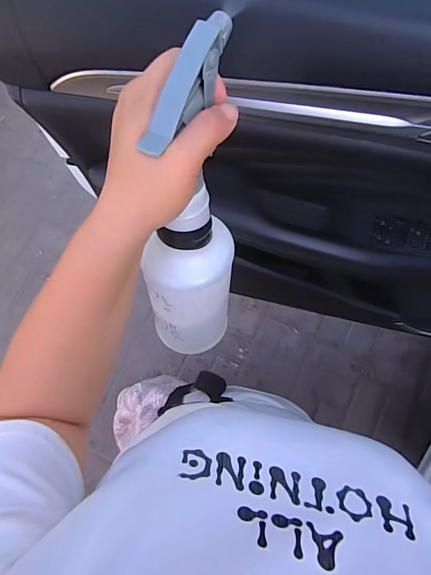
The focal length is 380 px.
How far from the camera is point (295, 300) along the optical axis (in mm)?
848

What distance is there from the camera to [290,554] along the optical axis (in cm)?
20.7

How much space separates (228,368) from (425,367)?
670 mm

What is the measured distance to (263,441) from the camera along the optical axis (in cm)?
26.8

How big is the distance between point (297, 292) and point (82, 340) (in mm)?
631

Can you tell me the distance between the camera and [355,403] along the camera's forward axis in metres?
1.328

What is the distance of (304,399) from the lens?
134.7 centimetres

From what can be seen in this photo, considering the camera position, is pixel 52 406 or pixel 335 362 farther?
pixel 335 362

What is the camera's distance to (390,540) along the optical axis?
223 mm

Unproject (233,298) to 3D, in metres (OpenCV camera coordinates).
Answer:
(0.059, 0.039, 1.296)

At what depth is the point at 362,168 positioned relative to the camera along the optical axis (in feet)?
1.787

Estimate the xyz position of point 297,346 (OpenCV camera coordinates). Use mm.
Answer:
(295, 212, 1386)

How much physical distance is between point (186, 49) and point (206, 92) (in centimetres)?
2.6

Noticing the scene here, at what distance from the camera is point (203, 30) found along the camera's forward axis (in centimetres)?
22.1

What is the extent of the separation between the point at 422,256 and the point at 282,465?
1.276 ft

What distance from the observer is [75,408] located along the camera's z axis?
0.305 metres

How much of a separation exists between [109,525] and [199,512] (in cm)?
5.0

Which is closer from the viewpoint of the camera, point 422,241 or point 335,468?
point 335,468

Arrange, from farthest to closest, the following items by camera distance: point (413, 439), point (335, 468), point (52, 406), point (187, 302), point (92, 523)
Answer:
1. point (413, 439)
2. point (187, 302)
3. point (52, 406)
4. point (335, 468)
5. point (92, 523)

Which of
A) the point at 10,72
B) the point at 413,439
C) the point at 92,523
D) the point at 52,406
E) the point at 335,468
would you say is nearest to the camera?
the point at 92,523

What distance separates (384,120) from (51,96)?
14.21 inches

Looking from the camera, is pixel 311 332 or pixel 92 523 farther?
pixel 311 332

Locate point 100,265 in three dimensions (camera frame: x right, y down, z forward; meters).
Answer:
(-0.075, -0.014, 0.249)
